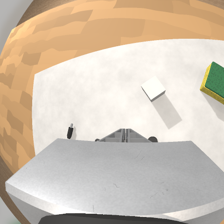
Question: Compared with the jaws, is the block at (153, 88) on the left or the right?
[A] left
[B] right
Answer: B

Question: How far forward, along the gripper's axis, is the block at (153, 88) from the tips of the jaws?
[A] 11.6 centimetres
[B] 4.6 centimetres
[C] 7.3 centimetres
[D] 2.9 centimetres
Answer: C

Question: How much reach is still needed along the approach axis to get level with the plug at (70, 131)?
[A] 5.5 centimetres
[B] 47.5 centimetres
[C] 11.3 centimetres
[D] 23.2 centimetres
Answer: C

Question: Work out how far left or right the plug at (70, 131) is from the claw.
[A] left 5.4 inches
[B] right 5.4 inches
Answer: A

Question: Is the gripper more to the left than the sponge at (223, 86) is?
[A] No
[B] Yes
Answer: B

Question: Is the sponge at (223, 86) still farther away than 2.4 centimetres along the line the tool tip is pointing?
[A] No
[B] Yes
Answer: B

